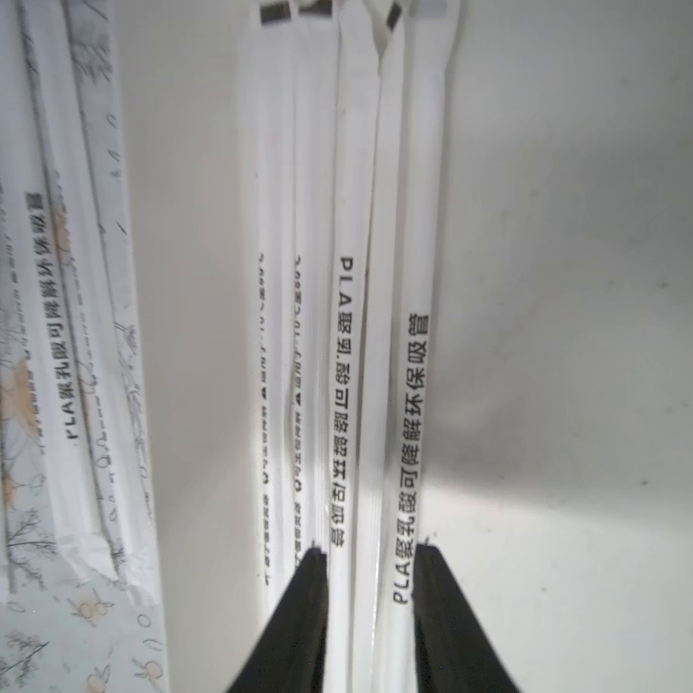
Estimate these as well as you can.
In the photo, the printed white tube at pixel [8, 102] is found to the left of the gripper.
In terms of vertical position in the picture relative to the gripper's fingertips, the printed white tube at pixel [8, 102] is further up.
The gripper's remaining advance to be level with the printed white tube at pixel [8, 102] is 107 mm.
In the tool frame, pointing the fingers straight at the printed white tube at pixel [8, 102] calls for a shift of 139 mm to the left and 99 mm up.
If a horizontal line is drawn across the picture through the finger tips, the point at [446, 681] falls below it.
